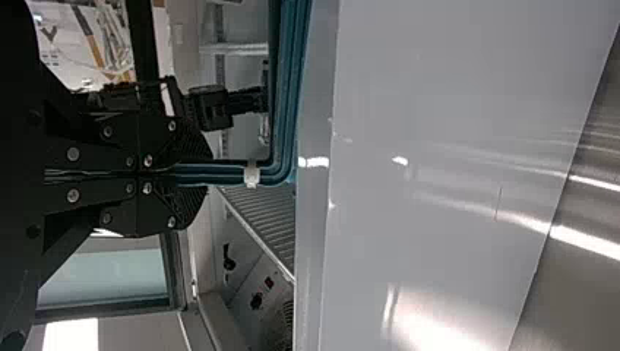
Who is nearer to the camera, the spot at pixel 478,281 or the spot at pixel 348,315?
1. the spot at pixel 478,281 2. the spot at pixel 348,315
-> 2
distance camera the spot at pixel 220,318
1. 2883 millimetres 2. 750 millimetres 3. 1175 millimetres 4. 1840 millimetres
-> 2
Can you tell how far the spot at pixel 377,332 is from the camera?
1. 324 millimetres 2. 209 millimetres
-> 1
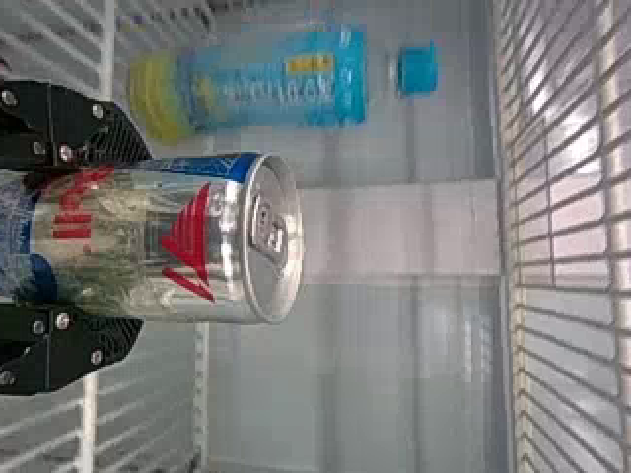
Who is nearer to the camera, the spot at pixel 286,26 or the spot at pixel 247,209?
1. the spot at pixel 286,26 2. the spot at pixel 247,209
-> 2
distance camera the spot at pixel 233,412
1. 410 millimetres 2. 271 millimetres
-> 1
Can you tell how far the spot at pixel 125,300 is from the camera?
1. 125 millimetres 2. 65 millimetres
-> 1
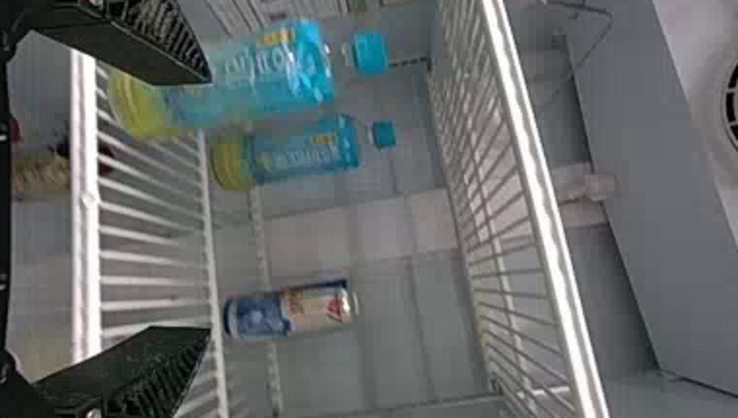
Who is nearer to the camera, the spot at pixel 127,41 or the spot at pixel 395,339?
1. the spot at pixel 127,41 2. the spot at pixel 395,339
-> 1
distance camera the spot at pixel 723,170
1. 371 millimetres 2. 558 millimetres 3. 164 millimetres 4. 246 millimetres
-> 1
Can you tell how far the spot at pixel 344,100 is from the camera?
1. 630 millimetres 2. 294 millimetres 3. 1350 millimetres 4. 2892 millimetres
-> 1
